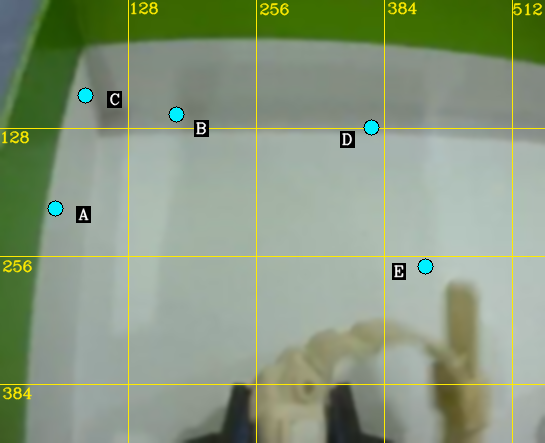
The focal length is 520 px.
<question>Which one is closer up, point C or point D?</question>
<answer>point C</answer>
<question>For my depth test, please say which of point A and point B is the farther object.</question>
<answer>point B</answer>
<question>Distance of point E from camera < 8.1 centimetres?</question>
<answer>No.</answer>
